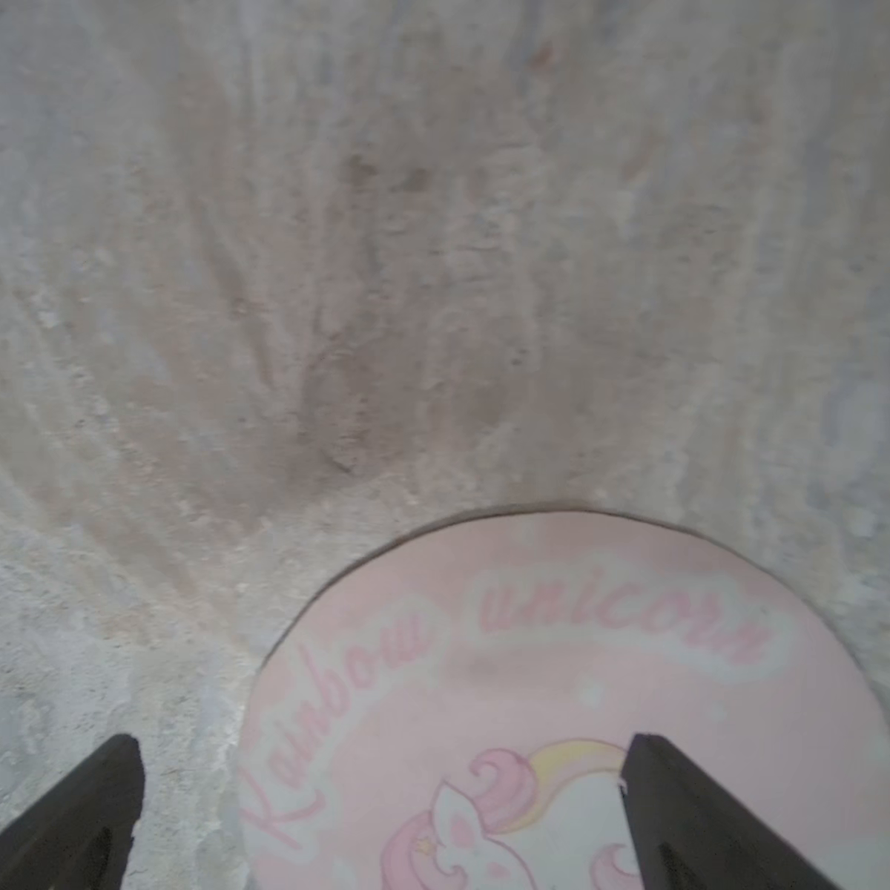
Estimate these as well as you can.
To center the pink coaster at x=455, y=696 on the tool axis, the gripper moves 1.9 cm to the right and 2.8 cm down.
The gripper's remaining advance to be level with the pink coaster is 3.6 cm.
